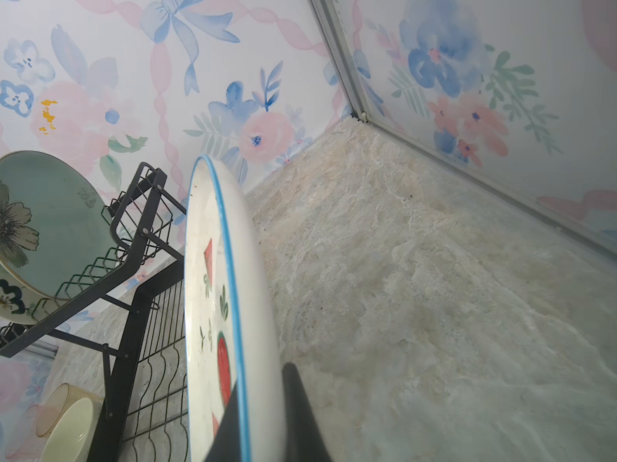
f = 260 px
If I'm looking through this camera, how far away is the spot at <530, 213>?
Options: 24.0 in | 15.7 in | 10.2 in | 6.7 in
15.7 in

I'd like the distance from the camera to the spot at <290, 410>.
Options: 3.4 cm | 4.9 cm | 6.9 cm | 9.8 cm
6.9 cm

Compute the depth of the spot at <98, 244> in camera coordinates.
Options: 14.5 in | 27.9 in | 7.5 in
14.5 in

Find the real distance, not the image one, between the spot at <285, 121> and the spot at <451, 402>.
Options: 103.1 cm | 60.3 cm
60.3 cm

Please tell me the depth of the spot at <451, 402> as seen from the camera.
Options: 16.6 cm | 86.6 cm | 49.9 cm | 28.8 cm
28.8 cm

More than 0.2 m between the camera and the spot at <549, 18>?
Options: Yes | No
Yes

